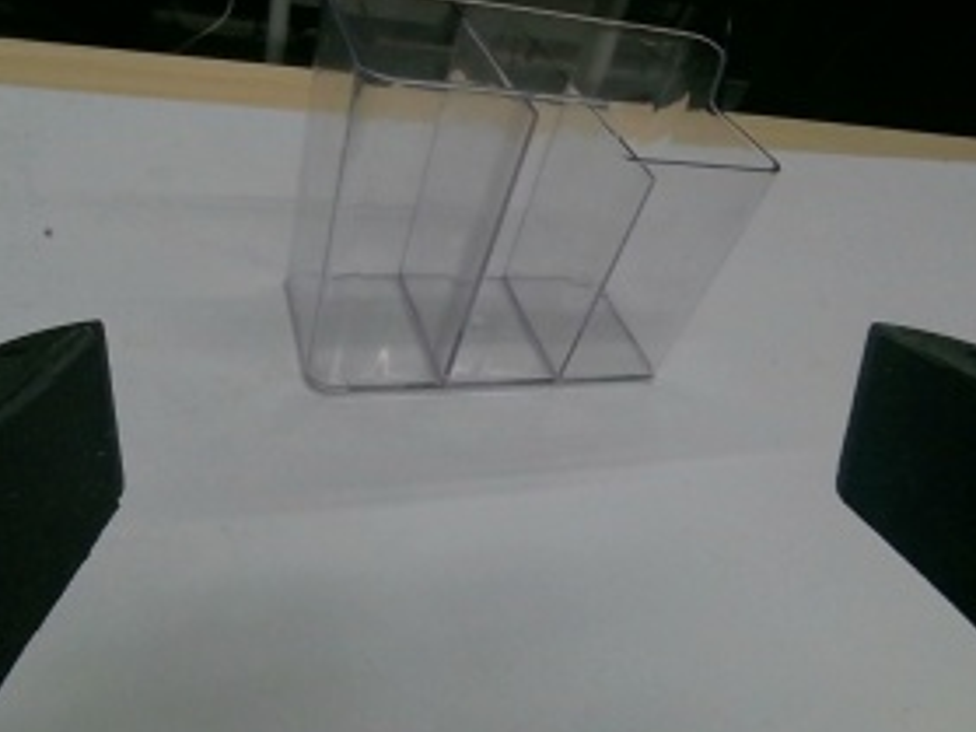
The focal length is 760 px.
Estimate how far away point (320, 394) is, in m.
0.23
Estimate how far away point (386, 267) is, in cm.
21.9
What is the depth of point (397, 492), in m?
0.21
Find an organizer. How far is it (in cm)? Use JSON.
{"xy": [536, 183], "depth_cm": 20.8}
